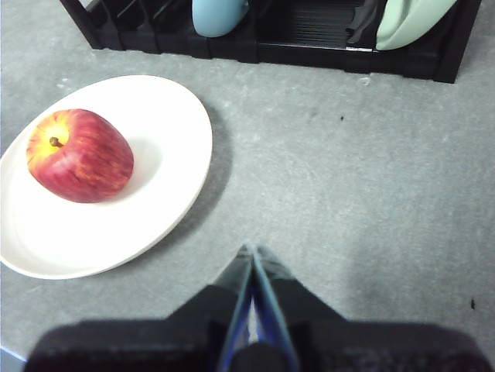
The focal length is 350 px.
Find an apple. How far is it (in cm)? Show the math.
Position in the image: (80, 156)
Endpoints: (56, 194), (103, 119)
Span in pixels = √((103 - 56)² + (194 - 119)²) = 89 px
Real span ≈ 6.5 cm
Distance = focal length · real span / span in pixels = 350 · 6.5 / 89 = 25.6 cm
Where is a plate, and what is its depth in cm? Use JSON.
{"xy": [56, 238], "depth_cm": 27.8}
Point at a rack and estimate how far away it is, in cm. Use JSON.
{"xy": [330, 34], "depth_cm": 34.5}
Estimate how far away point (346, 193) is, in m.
0.259
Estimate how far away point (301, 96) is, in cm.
31.9
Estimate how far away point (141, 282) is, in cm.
25.5
